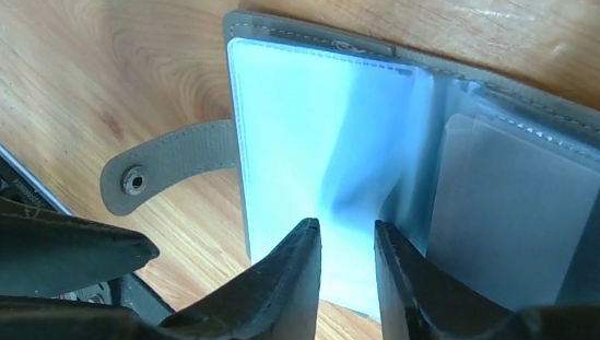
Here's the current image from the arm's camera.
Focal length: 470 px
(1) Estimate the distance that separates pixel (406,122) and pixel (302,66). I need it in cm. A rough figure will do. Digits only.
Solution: 3
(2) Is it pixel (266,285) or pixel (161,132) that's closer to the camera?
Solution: pixel (266,285)
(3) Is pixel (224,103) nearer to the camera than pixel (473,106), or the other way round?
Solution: pixel (473,106)
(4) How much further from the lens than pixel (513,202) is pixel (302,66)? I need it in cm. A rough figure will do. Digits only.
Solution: 2
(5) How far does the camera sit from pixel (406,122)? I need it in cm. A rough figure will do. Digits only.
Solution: 12
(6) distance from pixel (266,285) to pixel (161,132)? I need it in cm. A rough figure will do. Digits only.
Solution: 14
